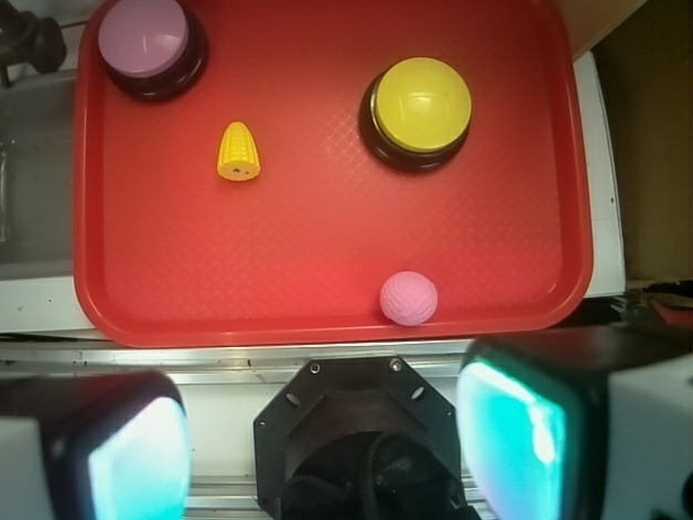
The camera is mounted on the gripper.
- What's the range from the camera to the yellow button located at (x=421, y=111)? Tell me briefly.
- Somewhere near 25.7 cm.
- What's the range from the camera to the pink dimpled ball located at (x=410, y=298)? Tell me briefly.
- Somewhere near 25.6 cm.
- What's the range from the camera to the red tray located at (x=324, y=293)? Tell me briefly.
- Somewhere near 27.9 cm.
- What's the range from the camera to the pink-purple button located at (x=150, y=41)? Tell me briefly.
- Somewhere near 25.2 cm.
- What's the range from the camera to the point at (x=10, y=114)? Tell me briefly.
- Somewhere near 27.3 cm.
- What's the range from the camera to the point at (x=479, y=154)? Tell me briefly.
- Somewhere near 29.5 cm.
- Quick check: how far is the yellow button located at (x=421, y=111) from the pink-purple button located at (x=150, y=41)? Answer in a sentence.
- The distance is about 20.7 cm.
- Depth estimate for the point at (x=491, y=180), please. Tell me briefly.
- 29.5 cm from the camera.
